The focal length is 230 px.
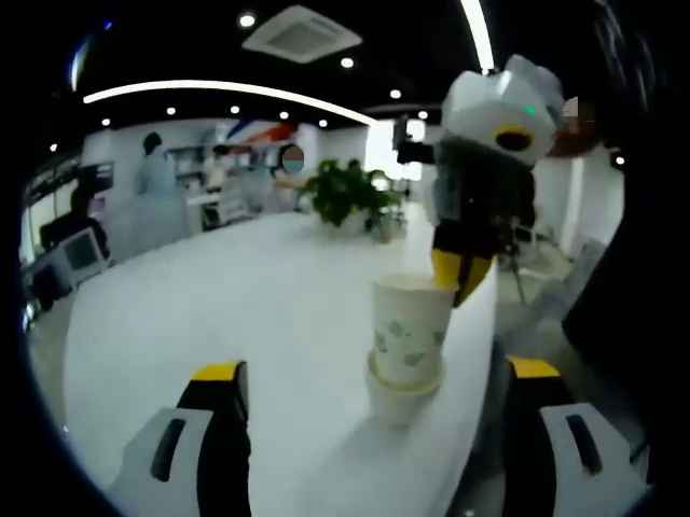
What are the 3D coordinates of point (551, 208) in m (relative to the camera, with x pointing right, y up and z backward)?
(3.851, 1.197, -3.601)

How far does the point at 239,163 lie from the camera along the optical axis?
409.7cm

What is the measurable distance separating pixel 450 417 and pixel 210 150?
17.631 feet

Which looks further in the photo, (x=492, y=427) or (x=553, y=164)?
(x=553, y=164)

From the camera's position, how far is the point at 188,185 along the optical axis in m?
3.277

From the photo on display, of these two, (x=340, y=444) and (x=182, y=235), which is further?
(x=182, y=235)

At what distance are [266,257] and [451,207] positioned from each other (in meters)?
0.625

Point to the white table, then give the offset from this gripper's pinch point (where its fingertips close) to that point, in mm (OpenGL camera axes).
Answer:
[216,303], offset (-328, -32, -288)

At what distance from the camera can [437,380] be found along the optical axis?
17.5cm

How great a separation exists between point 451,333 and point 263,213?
1.655 m

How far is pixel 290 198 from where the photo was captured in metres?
1.460

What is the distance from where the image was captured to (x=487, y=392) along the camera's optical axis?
26.2cm

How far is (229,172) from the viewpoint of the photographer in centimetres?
394.3

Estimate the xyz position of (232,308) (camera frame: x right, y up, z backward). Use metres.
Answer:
(-0.281, -0.089, -0.406)

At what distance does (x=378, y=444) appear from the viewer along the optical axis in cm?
19.7

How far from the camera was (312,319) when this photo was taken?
0.407 metres

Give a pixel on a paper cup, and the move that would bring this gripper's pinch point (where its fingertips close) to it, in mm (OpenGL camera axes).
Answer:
(409, 329), offset (30, 7, -25)

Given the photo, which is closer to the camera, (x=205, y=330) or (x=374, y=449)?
(x=374, y=449)

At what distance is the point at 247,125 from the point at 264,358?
18.547ft
